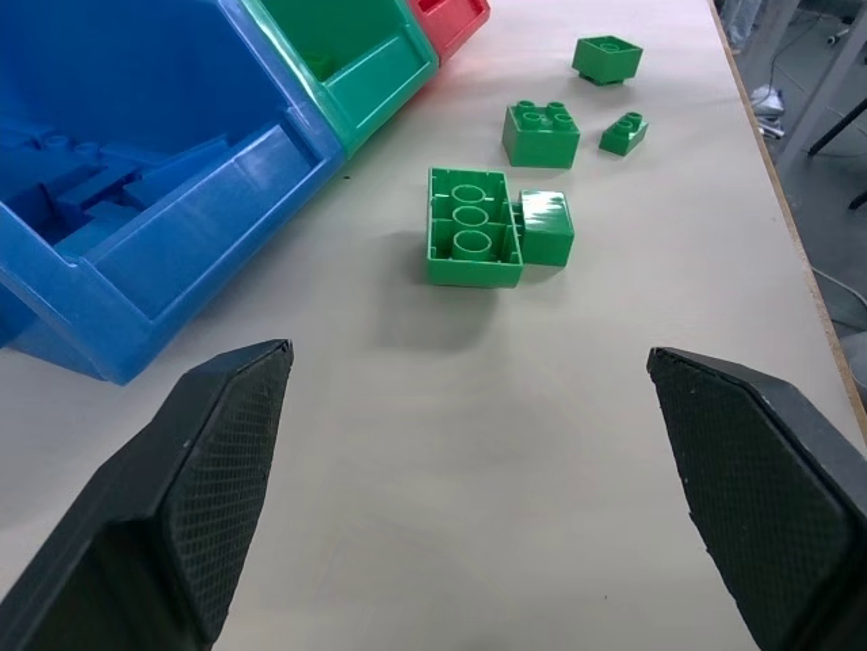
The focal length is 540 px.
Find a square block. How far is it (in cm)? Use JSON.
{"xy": [474, 250], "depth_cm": 19.0}
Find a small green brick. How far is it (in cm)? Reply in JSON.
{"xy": [539, 134], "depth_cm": 25.9}
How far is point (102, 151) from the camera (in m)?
0.223
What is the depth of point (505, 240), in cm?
18.8
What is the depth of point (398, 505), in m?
0.134
